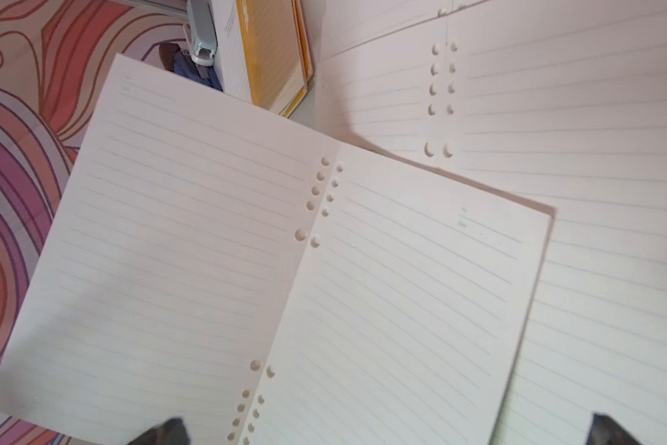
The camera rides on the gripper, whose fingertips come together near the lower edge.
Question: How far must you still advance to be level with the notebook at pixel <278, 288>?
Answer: 17.2 centimetres.

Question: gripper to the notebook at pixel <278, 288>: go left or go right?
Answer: Left.

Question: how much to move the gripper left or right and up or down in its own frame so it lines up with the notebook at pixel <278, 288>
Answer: Left by 8.3 centimetres / down by 8.8 centimetres.

